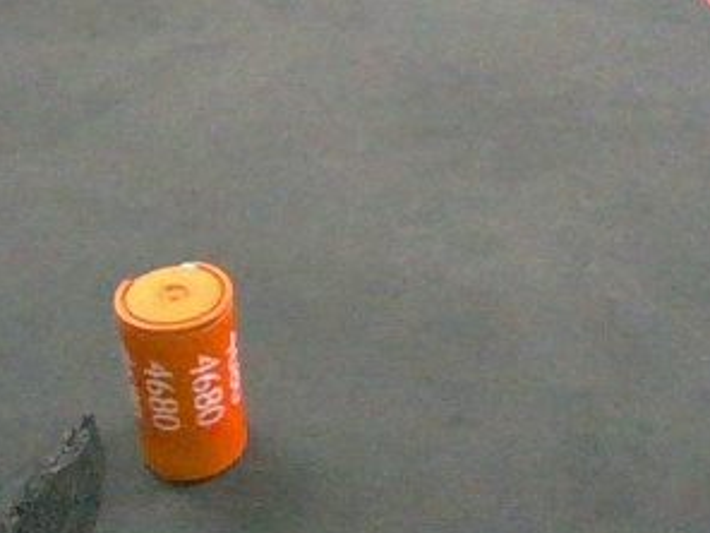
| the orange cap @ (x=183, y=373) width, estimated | 4 centimeters |
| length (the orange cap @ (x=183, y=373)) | 9 centimeters |
